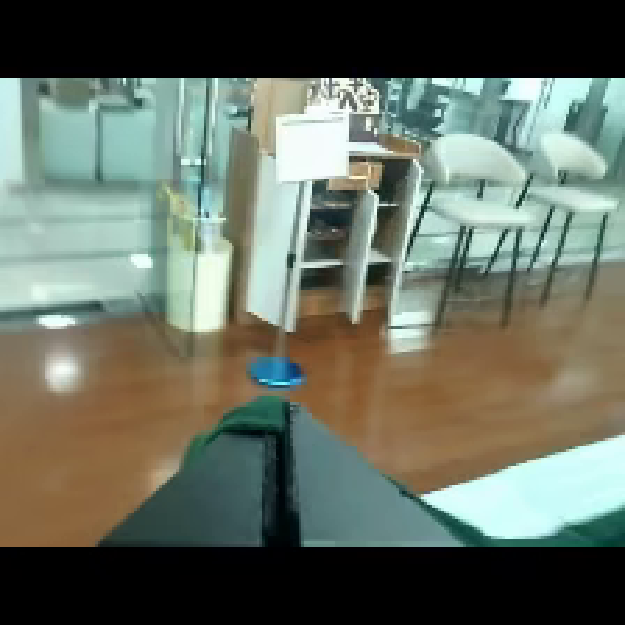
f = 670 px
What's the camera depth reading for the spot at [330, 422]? 220cm
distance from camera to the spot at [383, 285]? 301cm
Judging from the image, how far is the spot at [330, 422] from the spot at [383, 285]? 99cm
